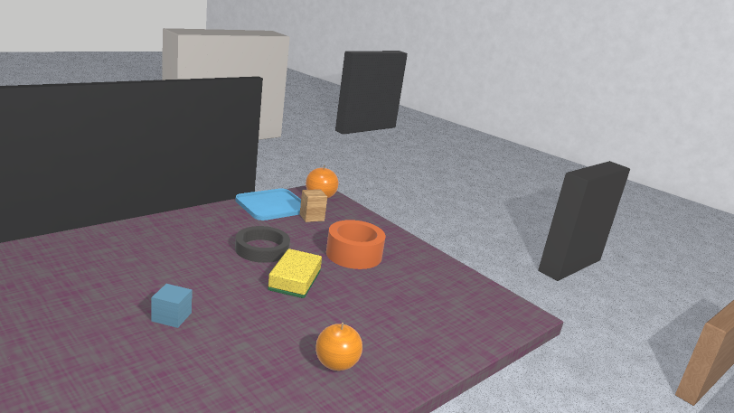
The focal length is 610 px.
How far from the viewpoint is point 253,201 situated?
1316 millimetres

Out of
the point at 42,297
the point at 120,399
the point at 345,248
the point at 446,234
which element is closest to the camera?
the point at 120,399

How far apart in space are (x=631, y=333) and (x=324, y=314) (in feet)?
5.46

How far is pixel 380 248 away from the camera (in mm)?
1127

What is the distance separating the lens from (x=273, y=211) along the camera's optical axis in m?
1.29

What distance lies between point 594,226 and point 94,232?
2.06 metres

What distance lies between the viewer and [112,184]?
1.45 metres

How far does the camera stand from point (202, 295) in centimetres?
97.0

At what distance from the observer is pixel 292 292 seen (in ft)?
3.29

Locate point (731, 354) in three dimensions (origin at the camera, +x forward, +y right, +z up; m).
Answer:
(2.016, 1.220, -0.496)

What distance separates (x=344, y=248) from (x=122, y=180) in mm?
664

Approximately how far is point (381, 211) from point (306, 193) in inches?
66.90

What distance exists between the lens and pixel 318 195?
1257 millimetres

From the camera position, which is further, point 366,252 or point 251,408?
point 366,252

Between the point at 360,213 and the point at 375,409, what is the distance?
0.61m

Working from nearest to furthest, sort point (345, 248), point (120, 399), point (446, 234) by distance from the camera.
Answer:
point (120, 399) < point (345, 248) < point (446, 234)

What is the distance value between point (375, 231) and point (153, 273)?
40.4 centimetres

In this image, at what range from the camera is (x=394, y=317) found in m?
0.99

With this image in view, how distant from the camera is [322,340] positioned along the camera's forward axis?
2.724 ft

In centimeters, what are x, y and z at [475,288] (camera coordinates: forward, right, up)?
(111.1, 19.8, -15.1)

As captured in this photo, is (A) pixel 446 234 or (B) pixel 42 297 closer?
(B) pixel 42 297

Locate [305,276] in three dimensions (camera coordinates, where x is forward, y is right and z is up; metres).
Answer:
(1.005, -0.100, -0.116)
